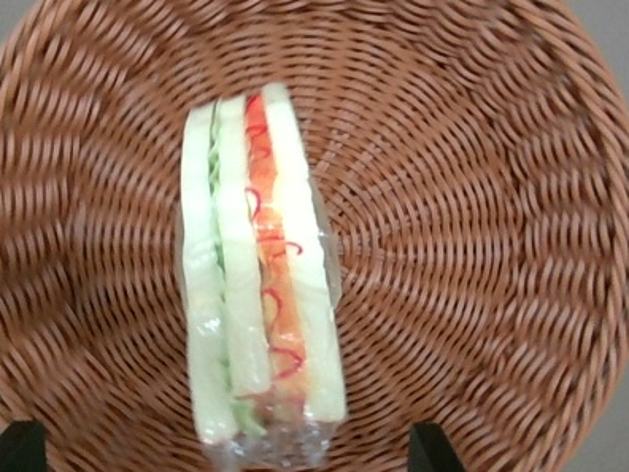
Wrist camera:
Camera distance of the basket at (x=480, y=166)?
It's 29.8 centimeters away.
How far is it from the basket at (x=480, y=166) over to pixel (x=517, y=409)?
11.4 centimeters or so.
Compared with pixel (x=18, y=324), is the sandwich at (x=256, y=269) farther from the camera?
No
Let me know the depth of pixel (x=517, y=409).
It's 28.7 centimeters away.
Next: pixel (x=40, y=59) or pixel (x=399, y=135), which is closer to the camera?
The closer one is pixel (x=40, y=59).
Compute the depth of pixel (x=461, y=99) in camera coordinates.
I'd say 29.6 centimeters.
